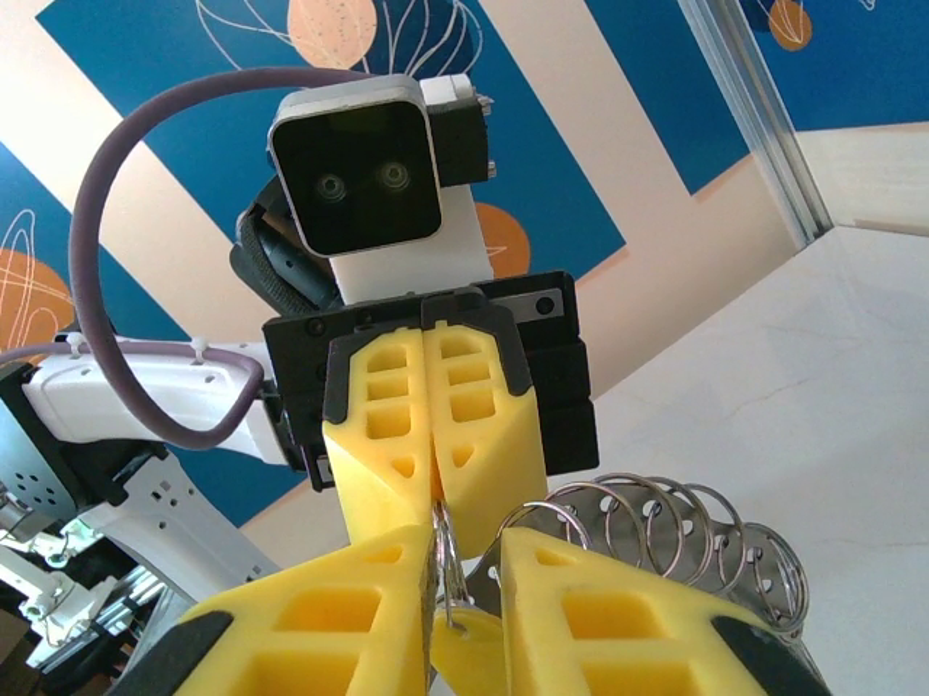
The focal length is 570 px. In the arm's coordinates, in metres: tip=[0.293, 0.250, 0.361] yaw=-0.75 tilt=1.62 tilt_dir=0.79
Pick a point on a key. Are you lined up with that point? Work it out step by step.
Key: pixel (468, 650)
Going straight down, the gripper lands: below the picture
Offset right in the picture ≈ -0.014 m
Offset up in the picture ≈ 0.002 m
Picture right, in the arm's axes = (cos(yaw), sin(yaw)) = (cos(-0.75), sin(-0.75)) = (0.732, -0.682)
Picture up, in the arm's axes = (-sin(yaw), cos(yaw)) = (0.682, 0.732)
Move = offset right × picture right + offset up × picture up = -0.014 × (0.732, -0.682) + 0.002 × (0.682, 0.732) = (-0.009, 0.011) m
New position = tip + move = (0.293, 0.250) + (-0.009, 0.011) = (0.284, 0.261) m
Distance to move = √((-0.009)² + 0.011²) = 0.014 m
Lined up (within 0.02 m)? 0.014 < 0.02, so yes
